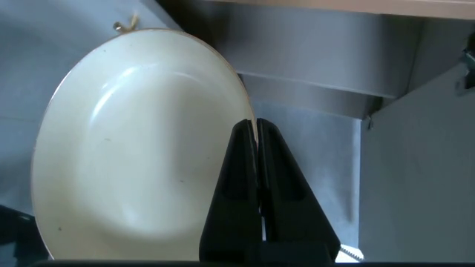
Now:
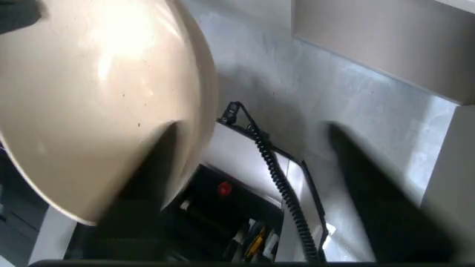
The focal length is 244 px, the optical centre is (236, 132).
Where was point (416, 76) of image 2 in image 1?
[325, 108]
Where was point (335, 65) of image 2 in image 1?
[281, 109]
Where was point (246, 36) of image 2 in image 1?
hidden
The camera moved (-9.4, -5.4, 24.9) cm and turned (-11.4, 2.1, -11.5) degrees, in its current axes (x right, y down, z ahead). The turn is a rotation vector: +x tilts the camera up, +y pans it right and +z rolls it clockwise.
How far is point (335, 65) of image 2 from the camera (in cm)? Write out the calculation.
In image 1: (281, 109)
Lens distortion: small
Without the rotation = (281, 109) rotated by (11.4, -2.1, 11.5) degrees = (282, 68)
Parallax in x = 282 - 335 = -53 px
Pixels from centre = 282 - 236 = 46 px
Depth = (focal length * move right - pixels from centre * move ahead) / parallax = (244 * (-9.4) - 46 * 24.9) / (-53) = (-2293.6 - 1145.4) / (-53) = -3439 / (-53) = 64.9 cm
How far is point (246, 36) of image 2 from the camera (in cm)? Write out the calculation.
In image 1: hidden, so can't triangulate
Estimated depth ~ 69.6 cm
